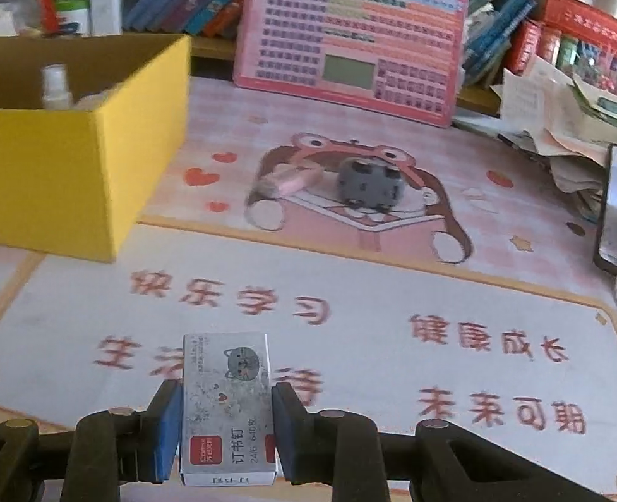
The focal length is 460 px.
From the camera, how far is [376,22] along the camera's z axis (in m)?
0.61

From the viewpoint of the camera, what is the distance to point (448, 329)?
329 millimetres

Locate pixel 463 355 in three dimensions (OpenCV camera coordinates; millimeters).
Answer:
(109, 69, 313)

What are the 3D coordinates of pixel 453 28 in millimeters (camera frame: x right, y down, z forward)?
(219, -317, 610)

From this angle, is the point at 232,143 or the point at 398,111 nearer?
the point at 232,143

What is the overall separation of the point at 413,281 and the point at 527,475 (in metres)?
0.30

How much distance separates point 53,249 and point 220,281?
0.417ft

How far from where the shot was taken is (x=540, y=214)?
1.650ft

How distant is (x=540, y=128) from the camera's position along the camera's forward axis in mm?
515

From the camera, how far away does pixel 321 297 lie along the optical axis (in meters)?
0.33

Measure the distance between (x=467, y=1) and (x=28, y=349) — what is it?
0.69 meters

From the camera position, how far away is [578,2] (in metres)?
0.62

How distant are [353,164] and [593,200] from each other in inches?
13.10

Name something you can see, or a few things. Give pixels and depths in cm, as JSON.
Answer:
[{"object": "pink tube", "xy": [283, 179], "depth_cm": 41.8}, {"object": "grey wheeled toy", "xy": [368, 185], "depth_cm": 41.8}, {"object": "small staple box", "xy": [226, 403], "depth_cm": 13.4}]

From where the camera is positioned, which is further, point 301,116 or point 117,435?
point 301,116

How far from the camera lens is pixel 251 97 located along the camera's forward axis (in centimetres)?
61.2

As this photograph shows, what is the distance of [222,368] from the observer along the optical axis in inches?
5.60

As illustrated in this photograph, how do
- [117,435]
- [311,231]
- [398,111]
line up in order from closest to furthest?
[117,435] < [311,231] < [398,111]
